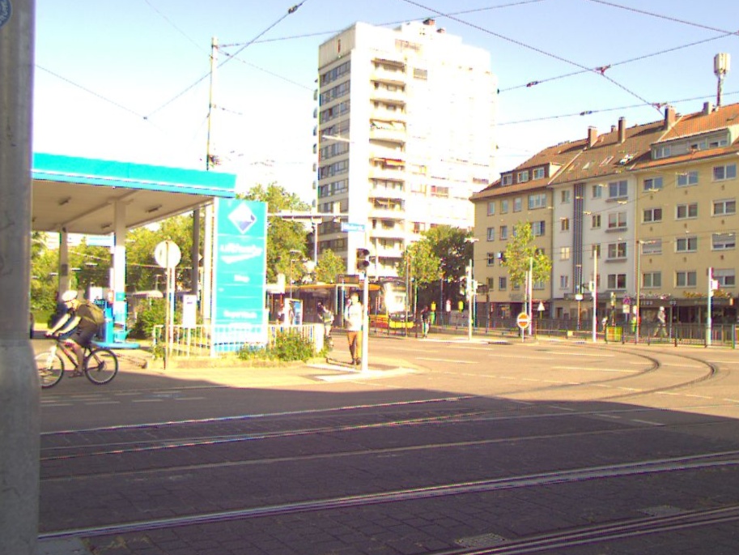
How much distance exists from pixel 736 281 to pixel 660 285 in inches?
281

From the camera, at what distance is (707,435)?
8.83 m

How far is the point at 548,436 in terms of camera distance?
27.6 feet

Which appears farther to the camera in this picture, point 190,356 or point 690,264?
point 690,264

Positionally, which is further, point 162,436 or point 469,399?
point 469,399

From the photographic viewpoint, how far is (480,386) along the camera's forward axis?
1395 centimetres

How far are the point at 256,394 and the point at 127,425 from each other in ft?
12.8

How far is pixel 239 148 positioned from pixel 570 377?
18.6m

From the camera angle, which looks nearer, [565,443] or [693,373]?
[565,443]

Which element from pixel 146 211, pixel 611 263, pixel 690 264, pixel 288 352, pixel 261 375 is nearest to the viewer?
pixel 261 375

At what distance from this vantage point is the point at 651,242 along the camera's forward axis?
235 ft

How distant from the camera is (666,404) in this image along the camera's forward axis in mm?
11484

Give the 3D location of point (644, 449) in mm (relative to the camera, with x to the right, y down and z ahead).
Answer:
(2690, 1621, 7820)

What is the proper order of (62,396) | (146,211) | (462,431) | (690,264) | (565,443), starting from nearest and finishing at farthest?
(565,443), (462,431), (62,396), (146,211), (690,264)

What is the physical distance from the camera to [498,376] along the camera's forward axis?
16149mm

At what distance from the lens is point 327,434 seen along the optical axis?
322 inches

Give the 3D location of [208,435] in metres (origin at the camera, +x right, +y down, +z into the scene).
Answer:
(-1.65, 1.56, 8.05)

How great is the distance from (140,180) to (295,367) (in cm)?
826

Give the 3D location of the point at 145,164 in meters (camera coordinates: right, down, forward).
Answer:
(-6.45, -3.09, 22.82)

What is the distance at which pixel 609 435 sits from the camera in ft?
28.2

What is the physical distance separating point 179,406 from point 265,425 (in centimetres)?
220

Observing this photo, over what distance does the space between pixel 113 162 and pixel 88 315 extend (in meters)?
8.69

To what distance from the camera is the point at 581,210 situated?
3101 inches
